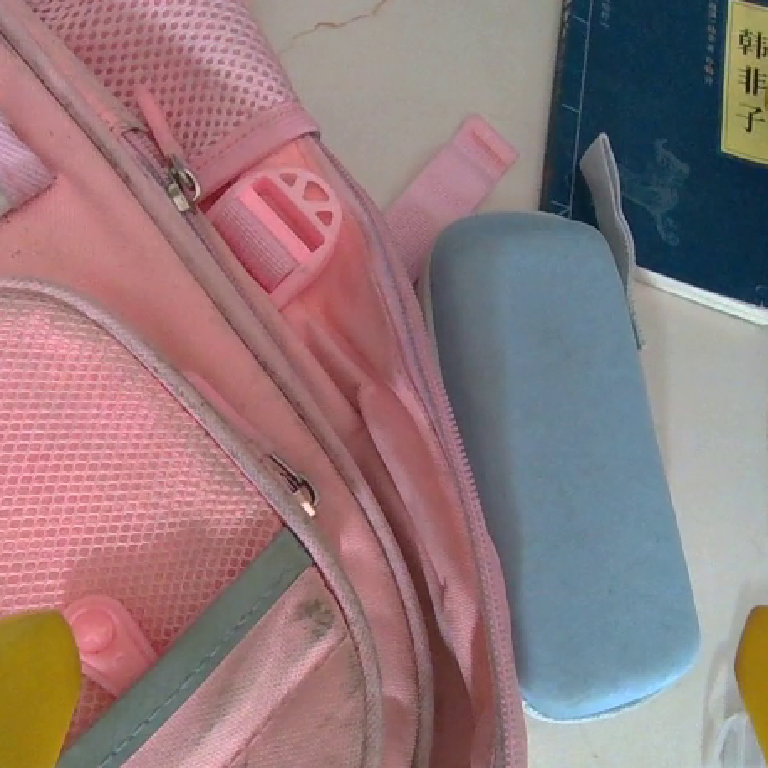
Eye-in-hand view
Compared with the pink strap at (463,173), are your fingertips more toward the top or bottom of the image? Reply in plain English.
The fingertips are closer to the bottom edge than the pink strap at (463,173).

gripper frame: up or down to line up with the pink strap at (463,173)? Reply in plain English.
In the gripper's own frame, the vertical direction toward the pink strap at (463,173) is up.

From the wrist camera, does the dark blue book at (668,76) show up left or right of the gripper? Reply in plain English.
In the photo, the dark blue book is found to the right of the gripper.

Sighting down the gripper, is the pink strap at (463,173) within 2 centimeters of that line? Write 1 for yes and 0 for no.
0

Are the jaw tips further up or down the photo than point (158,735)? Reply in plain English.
The jaw tips are further up in the photo.

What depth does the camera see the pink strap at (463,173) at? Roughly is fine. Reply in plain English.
Along the camera's viewing axis, the pink strap at (463,173) is 27 centimeters out.

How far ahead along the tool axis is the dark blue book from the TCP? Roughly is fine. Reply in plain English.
Along the gripper's pointing direction, the dark blue book lies ahead of the fingertips by 28 centimeters.

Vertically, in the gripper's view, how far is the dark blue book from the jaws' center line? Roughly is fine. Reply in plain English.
Looking through the wrist camera, the vertical separation between the gripper's forward line and the dark blue book is 8 centimeters up.

